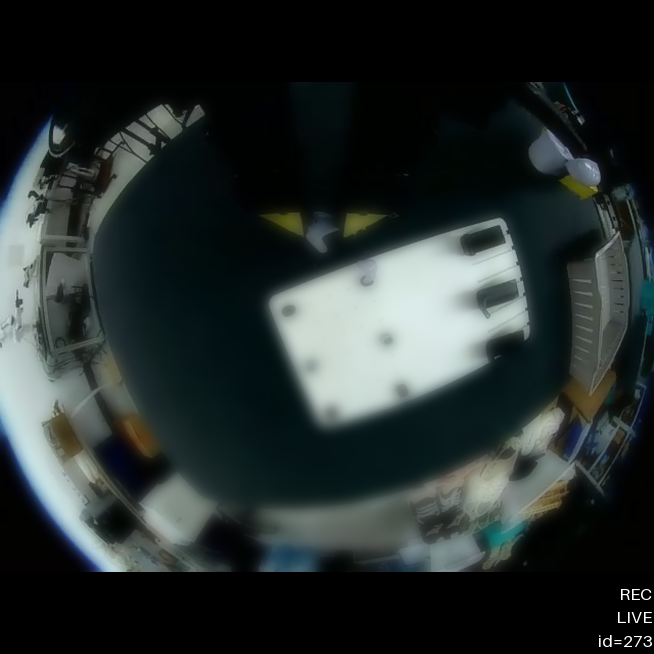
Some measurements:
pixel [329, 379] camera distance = 22.1 cm
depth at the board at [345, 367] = 21.7 cm
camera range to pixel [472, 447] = 22.4 cm
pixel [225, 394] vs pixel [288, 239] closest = Pixel [288, 239]
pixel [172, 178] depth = 21.9 cm
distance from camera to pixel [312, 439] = 24.3 cm
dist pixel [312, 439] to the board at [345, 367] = 11.5 cm
